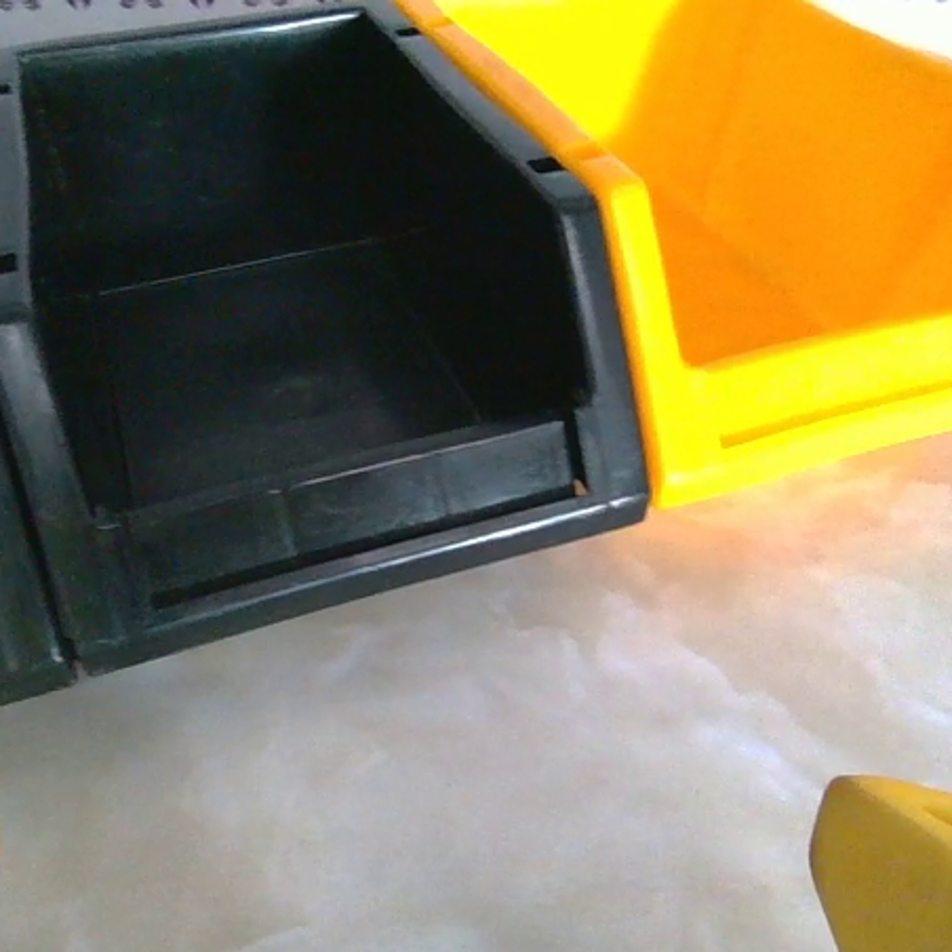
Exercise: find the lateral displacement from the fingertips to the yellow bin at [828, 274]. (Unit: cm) Right by 13.4 centimeters
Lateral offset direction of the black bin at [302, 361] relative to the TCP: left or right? Left
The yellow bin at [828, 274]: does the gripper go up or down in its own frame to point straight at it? Up
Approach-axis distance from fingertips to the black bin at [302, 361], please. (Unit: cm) 18.1 centimeters
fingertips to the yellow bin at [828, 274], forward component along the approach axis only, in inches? 7.7 inches
